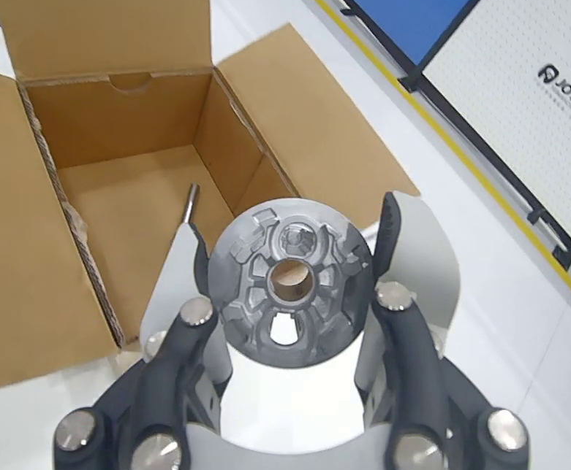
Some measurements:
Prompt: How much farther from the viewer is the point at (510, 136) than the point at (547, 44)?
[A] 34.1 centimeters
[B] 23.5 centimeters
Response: [A] 34.1 centimeters

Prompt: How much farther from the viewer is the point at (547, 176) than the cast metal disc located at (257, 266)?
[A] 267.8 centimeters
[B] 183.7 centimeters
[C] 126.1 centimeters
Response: [B] 183.7 centimeters

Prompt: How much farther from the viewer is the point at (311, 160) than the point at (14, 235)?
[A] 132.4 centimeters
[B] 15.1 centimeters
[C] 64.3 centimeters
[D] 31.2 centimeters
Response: [B] 15.1 centimeters

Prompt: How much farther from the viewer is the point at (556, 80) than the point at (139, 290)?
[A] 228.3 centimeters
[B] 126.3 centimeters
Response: [B] 126.3 centimeters

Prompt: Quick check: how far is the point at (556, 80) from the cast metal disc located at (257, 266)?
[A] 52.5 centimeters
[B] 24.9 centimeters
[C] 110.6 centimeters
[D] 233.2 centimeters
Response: [D] 233.2 centimeters

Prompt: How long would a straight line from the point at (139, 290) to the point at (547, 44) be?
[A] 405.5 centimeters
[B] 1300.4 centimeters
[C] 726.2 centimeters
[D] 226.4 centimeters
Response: [D] 226.4 centimeters

